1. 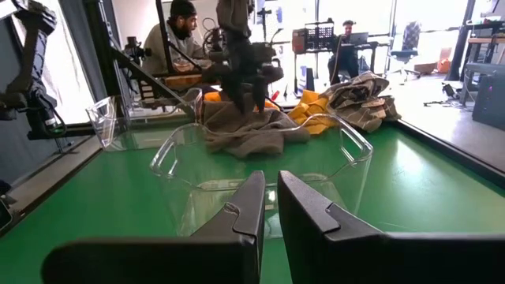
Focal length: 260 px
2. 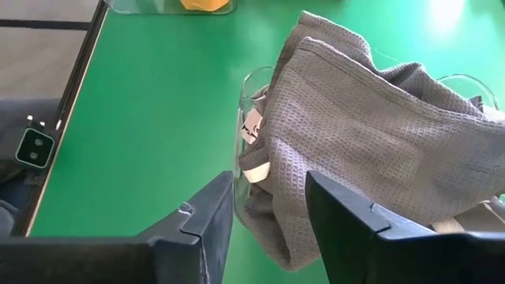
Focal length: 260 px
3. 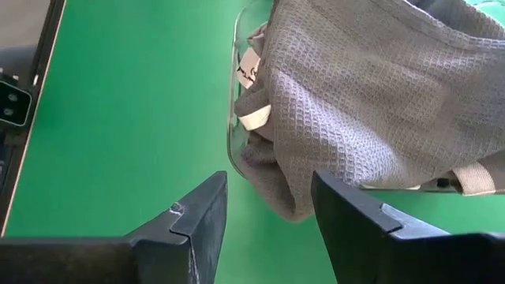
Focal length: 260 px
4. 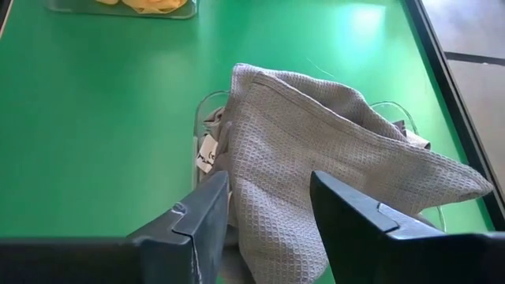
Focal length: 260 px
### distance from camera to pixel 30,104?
322 mm

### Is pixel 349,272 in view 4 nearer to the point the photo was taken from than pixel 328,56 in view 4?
yep

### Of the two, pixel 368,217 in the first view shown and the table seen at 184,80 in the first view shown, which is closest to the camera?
pixel 368,217 in the first view shown

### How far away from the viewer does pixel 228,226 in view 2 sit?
90 mm

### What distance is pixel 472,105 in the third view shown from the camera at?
178 mm

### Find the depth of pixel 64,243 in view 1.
337 mm

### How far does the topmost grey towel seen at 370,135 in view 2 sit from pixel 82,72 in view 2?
431 mm

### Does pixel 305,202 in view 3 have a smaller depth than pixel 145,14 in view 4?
yep

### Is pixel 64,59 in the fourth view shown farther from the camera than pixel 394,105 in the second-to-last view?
yep

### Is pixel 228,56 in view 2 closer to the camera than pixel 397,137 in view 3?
nope

